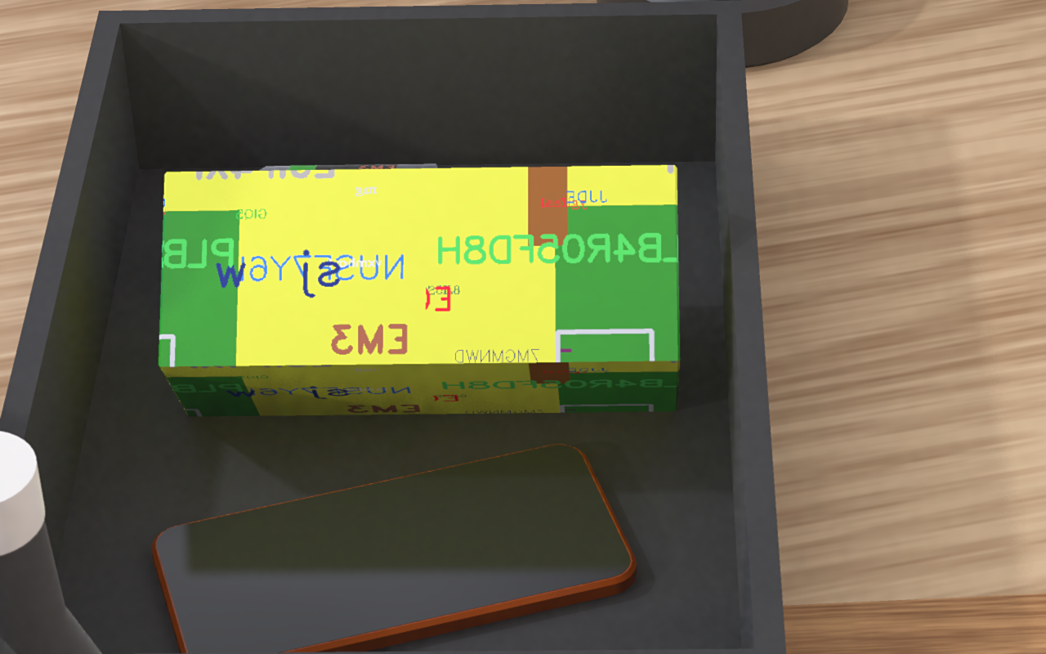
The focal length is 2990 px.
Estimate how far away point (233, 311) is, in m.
1.06
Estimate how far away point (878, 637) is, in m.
1.03
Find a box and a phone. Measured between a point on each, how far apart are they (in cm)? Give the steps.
Box: pixel (421, 291), depth ≈ 106.0 cm
Phone: pixel (396, 558), depth ≈ 104.8 cm
Offset in the image plane ≈ 9.4 cm
Depth offset = 106.0 - 104.8 = 1.2 cm
Distance = √(offset in the image plane² + depth offset²) = √(9.4² + 1.2²) = 9.5 cm
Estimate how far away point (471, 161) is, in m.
1.25
